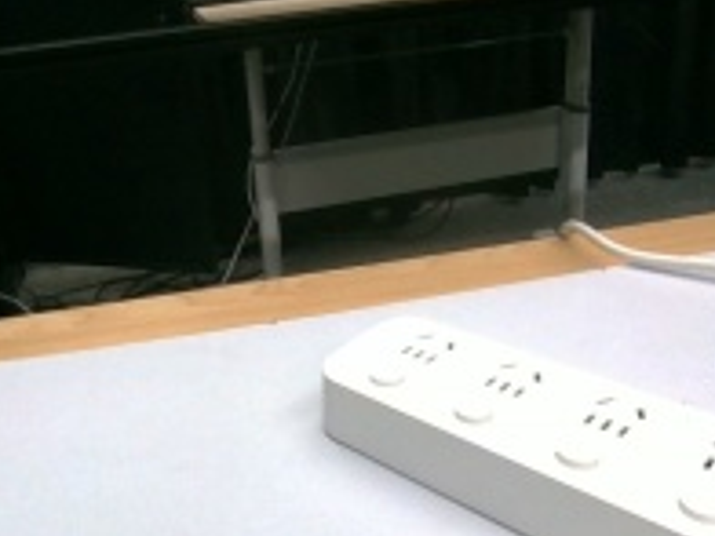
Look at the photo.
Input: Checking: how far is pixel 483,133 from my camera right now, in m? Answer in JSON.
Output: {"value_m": 1.994}
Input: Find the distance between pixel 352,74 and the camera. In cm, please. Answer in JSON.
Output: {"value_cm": 228.0}
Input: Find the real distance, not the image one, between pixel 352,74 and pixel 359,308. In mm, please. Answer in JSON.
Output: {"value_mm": 1875}
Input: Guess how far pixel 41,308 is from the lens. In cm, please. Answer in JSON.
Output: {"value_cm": 197.9}
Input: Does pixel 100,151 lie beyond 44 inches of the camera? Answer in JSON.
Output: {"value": true}
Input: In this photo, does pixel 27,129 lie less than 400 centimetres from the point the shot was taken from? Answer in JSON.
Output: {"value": true}
